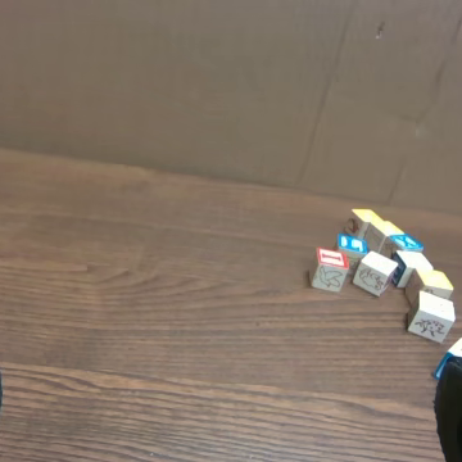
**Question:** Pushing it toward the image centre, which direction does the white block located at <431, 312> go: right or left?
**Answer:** left

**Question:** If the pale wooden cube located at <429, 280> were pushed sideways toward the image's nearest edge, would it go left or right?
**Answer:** right

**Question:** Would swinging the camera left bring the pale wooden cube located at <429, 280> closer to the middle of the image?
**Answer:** no

